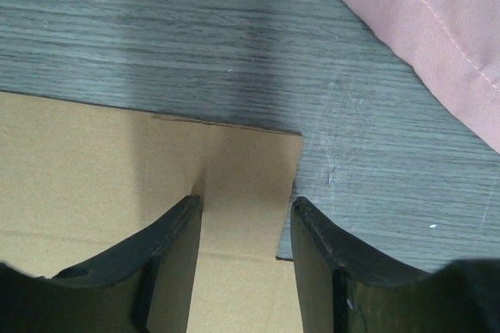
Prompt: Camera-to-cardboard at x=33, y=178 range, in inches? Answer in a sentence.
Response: The cardboard at x=33, y=178 lies at roughly 5.8 inches from the camera.

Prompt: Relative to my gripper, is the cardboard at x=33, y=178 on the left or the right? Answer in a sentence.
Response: Aligning the TCP with the cardboard at x=33, y=178 requires a shift to the left.

